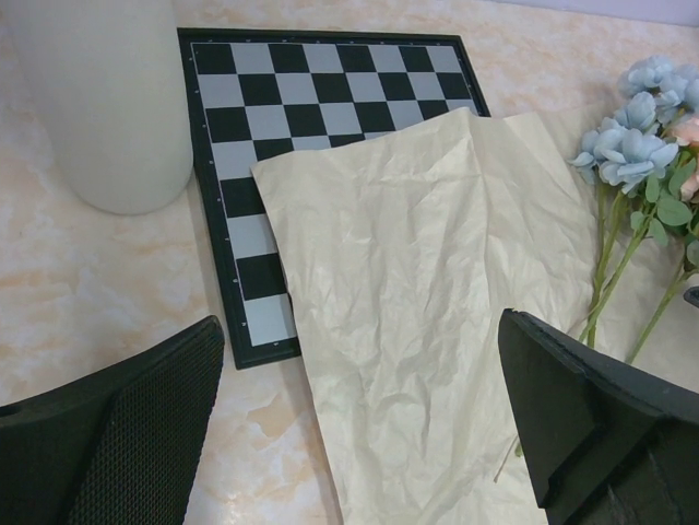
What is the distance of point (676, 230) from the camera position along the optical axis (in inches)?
21.71

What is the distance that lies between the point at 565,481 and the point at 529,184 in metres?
0.453

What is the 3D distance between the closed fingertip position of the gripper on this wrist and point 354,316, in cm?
24.4

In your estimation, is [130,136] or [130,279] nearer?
[130,136]

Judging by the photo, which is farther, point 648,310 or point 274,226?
point 648,310

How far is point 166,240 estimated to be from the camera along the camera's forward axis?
39.4 cm

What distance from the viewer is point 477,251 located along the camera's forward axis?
0.414 m

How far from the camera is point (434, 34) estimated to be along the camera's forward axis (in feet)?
1.753

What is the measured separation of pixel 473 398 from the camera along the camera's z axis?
402mm

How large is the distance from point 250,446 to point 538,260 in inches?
12.35

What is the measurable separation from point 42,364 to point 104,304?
0.057 meters

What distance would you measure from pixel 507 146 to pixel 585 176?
0.395ft

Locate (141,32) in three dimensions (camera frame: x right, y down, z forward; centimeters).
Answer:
(-10.5, -11.6, 24.0)

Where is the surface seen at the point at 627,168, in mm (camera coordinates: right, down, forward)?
(297, -100, 489)

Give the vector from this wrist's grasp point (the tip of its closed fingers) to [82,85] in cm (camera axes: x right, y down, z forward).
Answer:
(-14.7, -11.3, 10.4)

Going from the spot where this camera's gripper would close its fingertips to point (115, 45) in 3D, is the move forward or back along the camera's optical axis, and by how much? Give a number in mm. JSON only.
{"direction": "forward", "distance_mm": 85}

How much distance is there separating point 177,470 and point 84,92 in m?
0.225

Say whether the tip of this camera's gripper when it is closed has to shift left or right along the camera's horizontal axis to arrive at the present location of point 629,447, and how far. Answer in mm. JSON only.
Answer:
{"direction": "right", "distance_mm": 41}

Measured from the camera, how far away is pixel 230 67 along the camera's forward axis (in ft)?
1.449

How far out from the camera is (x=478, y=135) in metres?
0.474

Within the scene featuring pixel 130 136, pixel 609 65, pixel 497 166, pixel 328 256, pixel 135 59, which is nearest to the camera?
pixel 135 59

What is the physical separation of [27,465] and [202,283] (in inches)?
13.24

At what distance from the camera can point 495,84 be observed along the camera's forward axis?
1.854 feet

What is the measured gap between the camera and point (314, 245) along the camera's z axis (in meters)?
0.392

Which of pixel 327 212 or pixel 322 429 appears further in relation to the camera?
pixel 327 212

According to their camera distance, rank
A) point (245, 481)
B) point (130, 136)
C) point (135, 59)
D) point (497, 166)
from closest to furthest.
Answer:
point (135, 59)
point (130, 136)
point (245, 481)
point (497, 166)

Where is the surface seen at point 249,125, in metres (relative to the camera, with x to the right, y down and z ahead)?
(-0.089, -0.123, 0.427)
